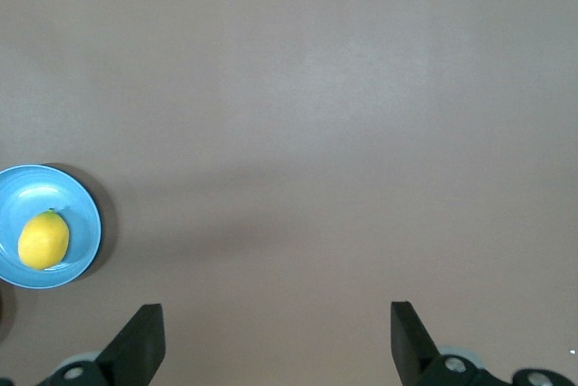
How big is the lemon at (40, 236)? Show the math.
True size ≈ 7.6 cm
Edge pixels: (32, 218), (53, 264)
Size in pixels = √((53 − 32)² + (264 − 218)²) = 51 px
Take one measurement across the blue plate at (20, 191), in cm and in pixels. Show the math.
True size ≈ 19.6 cm
Edge pixels: (41, 165), (41, 288)
Size in pixels = 288 − 165 = 123 px
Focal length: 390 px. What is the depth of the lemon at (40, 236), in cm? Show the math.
Depth = focal length × true size ÷ size in pixels = 390 × 7.6 ÷ 51 = 58.1 cm
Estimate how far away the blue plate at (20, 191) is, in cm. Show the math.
Depth = focal length × true size ÷ size in pixels = 390 × 19.6 ÷ 123 = 62.1 cm
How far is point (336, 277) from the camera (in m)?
0.648
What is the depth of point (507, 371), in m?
0.678
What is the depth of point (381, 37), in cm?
60.8
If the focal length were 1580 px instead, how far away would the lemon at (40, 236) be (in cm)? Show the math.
Depth = focal length × true size ÷ size in pixels = 1580 × 7.6 ÷ 51 = 235.5 cm
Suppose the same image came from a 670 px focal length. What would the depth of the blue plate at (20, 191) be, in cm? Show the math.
Depth = focal length × true size ÷ size in pixels = 670 × 19.6 ÷ 123 = 106.8 cm
